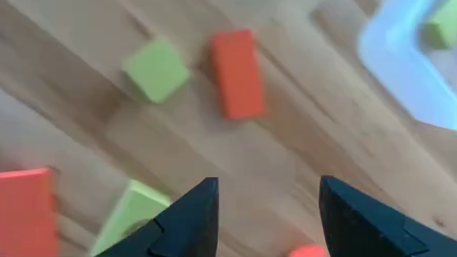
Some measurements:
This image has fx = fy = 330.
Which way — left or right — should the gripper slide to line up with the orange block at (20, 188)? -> left
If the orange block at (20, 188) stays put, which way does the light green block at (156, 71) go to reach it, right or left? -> left
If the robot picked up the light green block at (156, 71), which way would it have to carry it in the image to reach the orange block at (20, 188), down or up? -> down
